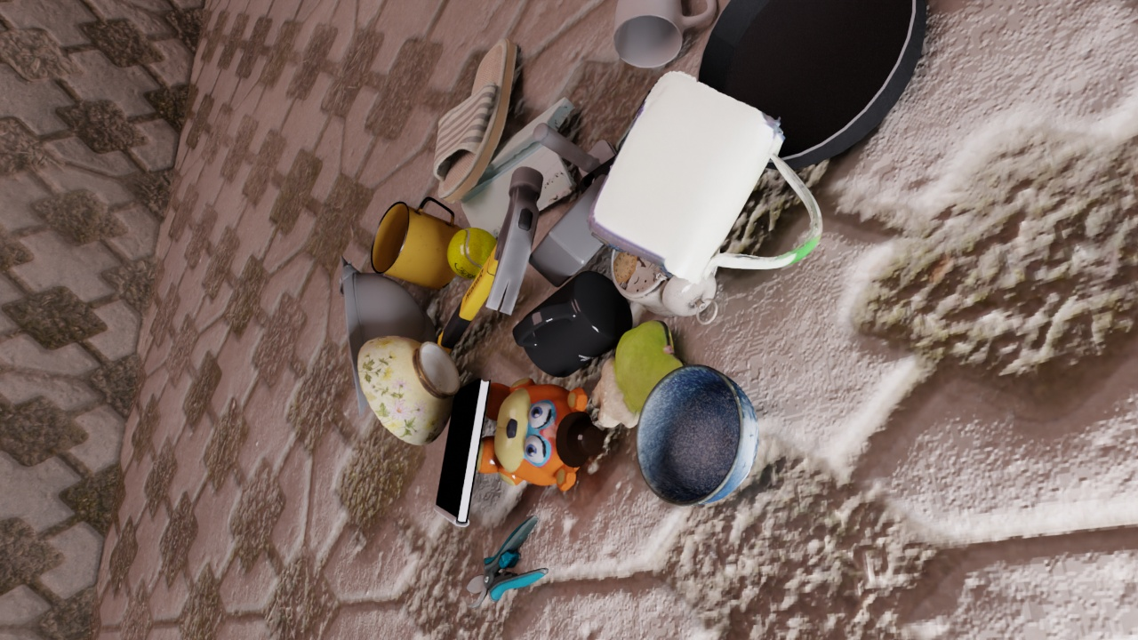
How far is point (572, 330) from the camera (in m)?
0.77
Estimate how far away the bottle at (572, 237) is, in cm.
83.8
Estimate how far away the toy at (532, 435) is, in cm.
83.1
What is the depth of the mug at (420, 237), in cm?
110.7
